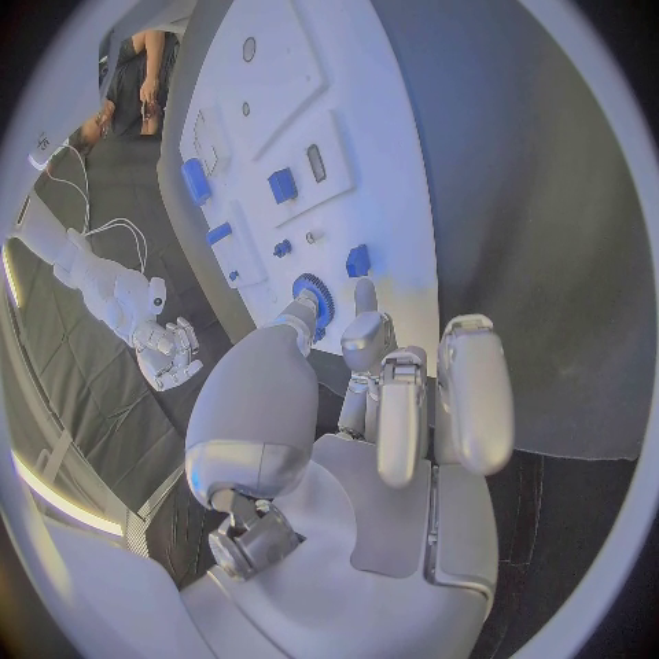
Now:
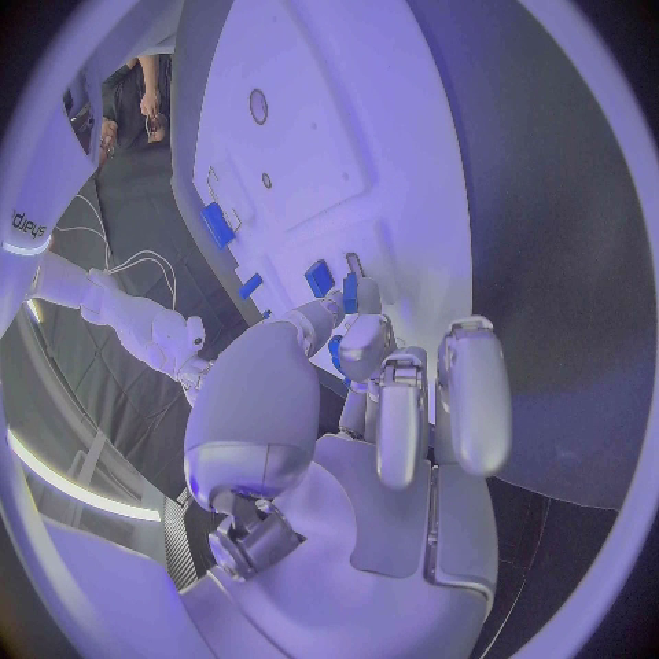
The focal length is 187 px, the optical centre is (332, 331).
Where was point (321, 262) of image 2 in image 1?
[286, 170]
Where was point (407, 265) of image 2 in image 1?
[362, 146]
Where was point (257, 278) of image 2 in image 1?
[226, 227]
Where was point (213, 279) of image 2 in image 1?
[187, 276]
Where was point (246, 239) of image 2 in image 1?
[220, 189]
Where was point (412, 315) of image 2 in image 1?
[372, 203]
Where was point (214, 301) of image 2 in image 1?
[187, 299]
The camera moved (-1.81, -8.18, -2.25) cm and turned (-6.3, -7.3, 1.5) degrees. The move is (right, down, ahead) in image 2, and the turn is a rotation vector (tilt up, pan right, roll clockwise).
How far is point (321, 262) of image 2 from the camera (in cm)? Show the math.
Match in image 1: (286, 170)
Lens distortion: too large to triangulate
Depth ≈ 15.3 cm
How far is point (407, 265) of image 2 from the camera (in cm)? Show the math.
Match in image 1: (362, 146)
Lens distortion: too large to triangulate
Depth ≈ 11.5 cm
